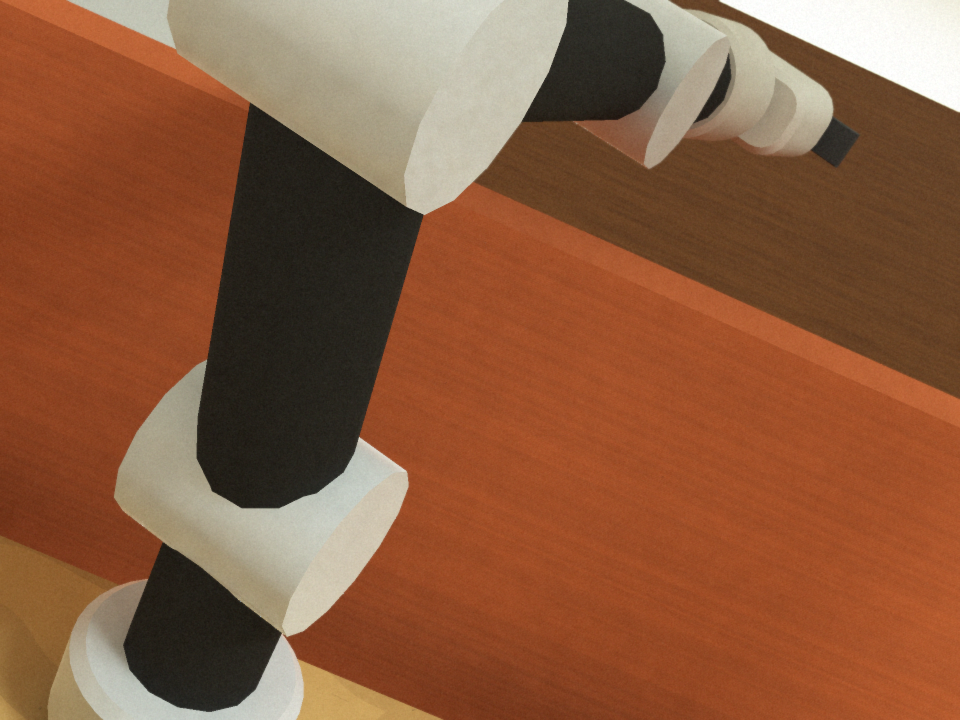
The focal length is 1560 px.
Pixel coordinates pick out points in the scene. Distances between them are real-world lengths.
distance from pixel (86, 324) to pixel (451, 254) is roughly 13.2 cm
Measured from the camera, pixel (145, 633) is 46.0 cm away.
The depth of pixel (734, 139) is 70.0 cm.
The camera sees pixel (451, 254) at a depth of 50.4 cm.
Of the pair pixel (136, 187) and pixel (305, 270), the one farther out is pixel (136, 187).
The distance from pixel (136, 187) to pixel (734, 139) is 29.9 cm.
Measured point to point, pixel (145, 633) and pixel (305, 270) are 16.0 cm apart.
